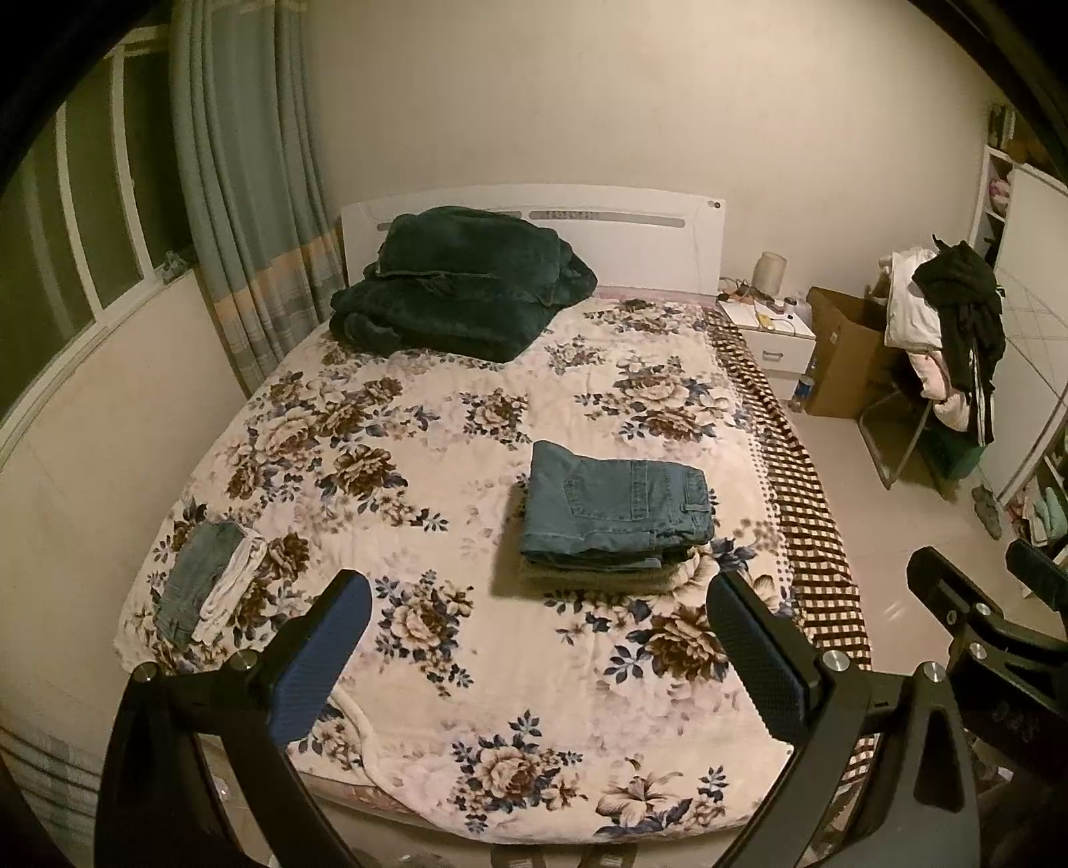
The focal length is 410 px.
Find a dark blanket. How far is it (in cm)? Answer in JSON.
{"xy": [461, 288], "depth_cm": 118.3}
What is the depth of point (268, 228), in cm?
106.3
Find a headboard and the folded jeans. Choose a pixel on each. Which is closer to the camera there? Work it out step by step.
Headboard: pixel (641, 244), depth ≈ 146.2 cm
Folded jeans: pixel (615, 511), depth ≈ 64.2 cm
Comparison: 64.2 < 146.2
Answer: folded jeans
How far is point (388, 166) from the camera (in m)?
1.315
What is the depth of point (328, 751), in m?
0.437
